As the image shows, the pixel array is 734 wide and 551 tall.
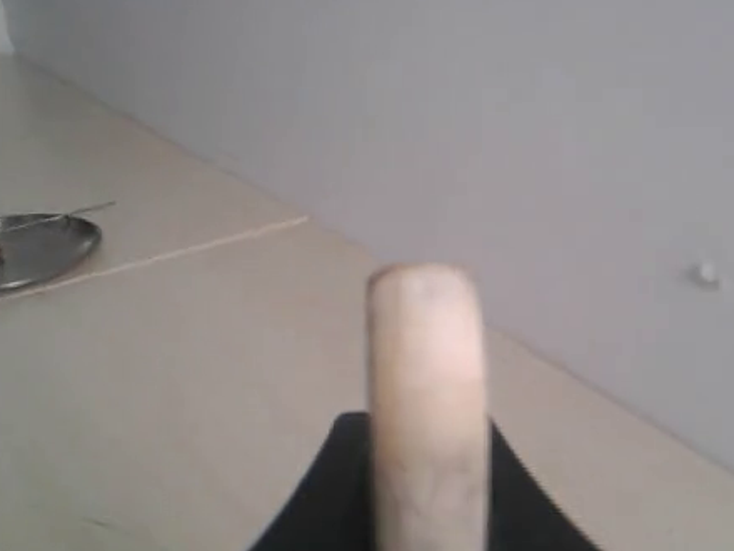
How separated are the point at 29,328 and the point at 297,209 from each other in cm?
34.5

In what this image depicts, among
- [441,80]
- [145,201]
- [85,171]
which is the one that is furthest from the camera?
[85,171]

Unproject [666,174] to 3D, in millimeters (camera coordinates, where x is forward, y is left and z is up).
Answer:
(527, -195, 66)

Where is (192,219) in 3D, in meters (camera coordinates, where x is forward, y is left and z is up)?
(0.986, 0.207, 0.067)

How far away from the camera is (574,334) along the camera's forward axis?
0.643 m

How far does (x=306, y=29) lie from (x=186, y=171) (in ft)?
1.190

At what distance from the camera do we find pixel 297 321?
29.65 inches

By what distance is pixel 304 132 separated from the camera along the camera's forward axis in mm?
924

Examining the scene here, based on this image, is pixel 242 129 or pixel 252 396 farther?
pixel 242 129

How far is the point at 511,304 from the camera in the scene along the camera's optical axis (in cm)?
69.9

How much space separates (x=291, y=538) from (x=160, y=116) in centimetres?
128.7

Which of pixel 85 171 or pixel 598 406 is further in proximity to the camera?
pixel 85 171

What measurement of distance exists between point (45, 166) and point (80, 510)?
76.8 centimetres

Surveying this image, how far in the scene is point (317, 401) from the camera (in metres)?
0.638

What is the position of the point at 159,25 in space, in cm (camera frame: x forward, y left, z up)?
(119.8, 30.1, 36.2)

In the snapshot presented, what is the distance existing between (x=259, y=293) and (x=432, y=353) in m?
0.733

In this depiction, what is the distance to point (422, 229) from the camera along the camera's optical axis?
0.782m

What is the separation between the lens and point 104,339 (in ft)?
2.408

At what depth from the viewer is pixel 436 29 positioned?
2.234 feet

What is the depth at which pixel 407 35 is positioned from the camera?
71.6cm

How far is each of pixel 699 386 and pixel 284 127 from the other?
57.8 cm

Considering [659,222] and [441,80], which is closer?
[659,222]

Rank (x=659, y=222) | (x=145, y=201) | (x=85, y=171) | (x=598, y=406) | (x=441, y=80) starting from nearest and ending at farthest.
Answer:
(x=659, y=222)
(x=598, y=406)
(x=441, y=80)
(x=145, y=201)
(x=85, y=171)
